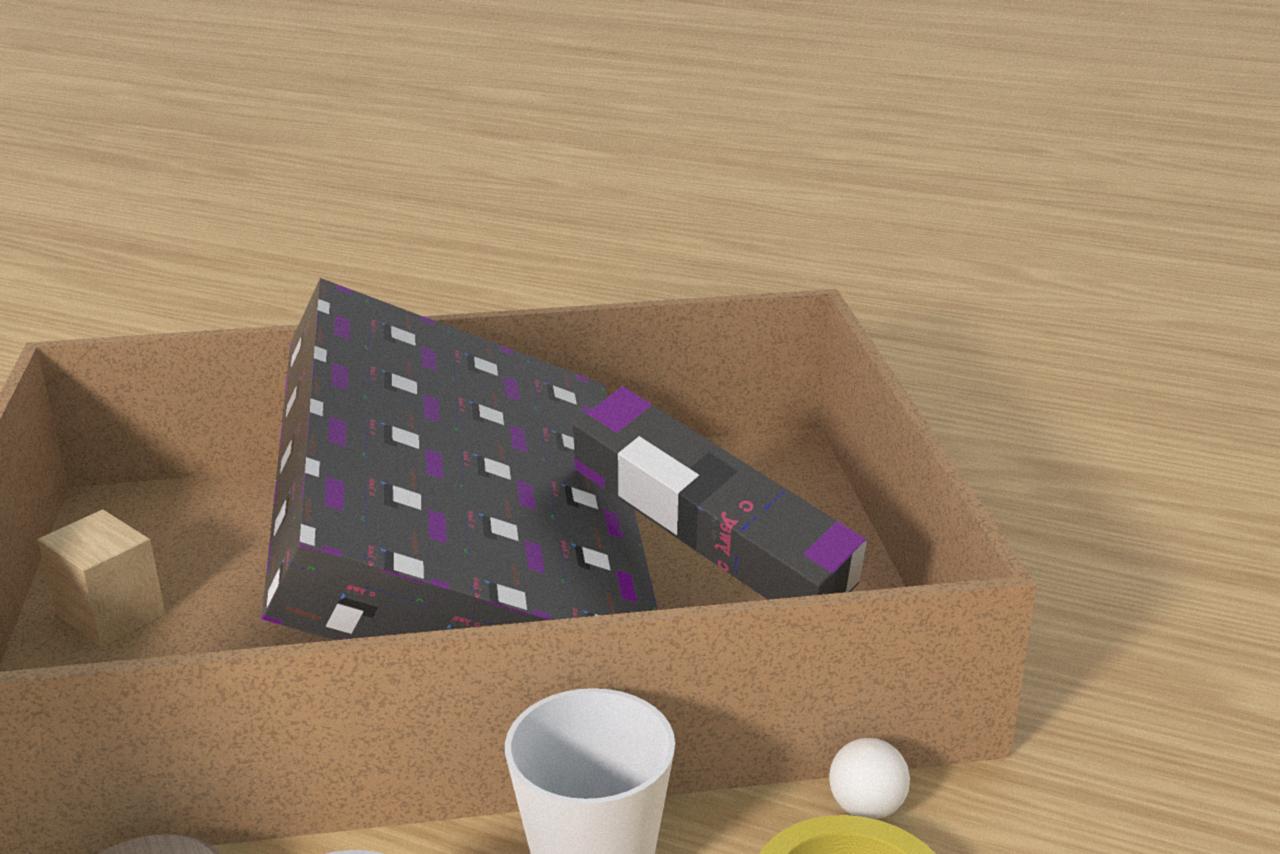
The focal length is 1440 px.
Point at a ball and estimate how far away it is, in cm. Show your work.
Location: (869, 778)
Endpoints: (864, 816), (874, 738)
Size in pixels = sqrt((874 - 864)**2 + (816 - 738)**2) = 79 px
True size ~ 4.1 cm
Distance = focal length * true size / size in pixels = 1440 * 4.1 / 79 = 74.7 cm
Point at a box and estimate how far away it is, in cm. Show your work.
Location: (436, 484)
Endpoints: (279, 453), (601, 487)
Size in pixels = sqrt((601 - 279)**2 + (487 - 453)**2) = 324 px
True size ~ 19.8 cm
Distance = focal length * true size / size in pixels = 1440 * 19.8 / 324 = 88.0 cm
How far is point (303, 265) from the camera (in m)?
1.472
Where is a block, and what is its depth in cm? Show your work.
Location: (102, 577)
Endpoints: (78, 521), (128, 633)
Size in pixels = sqrt((128 - 78)**2 + (633 - 521)**2) = 123 px
True size ~ 7.9 cm
Distance = focal length * true size / size in pixels = 1440 * 7.9 / 123 = 92.5 cm
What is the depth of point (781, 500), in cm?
83.5
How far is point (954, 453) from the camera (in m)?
1.125
